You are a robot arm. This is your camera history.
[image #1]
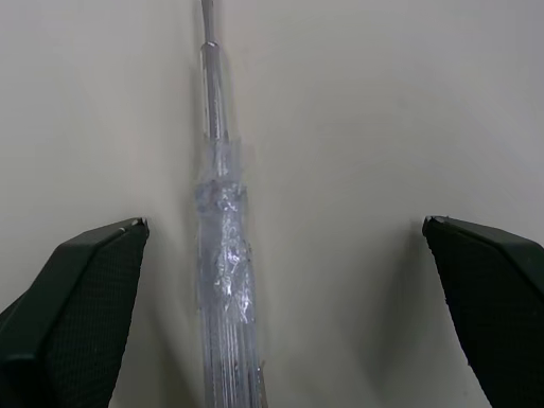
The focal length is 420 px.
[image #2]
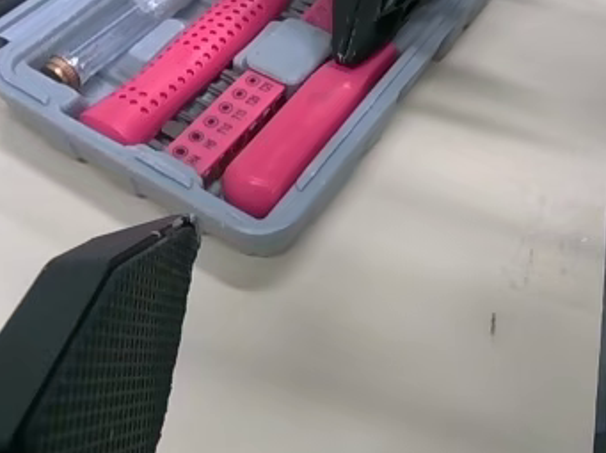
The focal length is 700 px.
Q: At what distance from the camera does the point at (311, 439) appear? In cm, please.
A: 19.5 centimetres
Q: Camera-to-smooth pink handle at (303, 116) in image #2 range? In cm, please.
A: 23.2 centimetres
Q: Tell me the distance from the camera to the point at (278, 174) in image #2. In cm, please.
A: 21.8 centimetres
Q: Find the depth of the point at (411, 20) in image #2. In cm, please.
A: 26.3 centimetres
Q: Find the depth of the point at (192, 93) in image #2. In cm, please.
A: 24.6 centimetres
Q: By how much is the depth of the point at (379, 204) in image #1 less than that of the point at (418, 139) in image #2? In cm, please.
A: 14.3 centimetres
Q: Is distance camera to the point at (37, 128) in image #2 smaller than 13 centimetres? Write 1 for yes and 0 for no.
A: 0
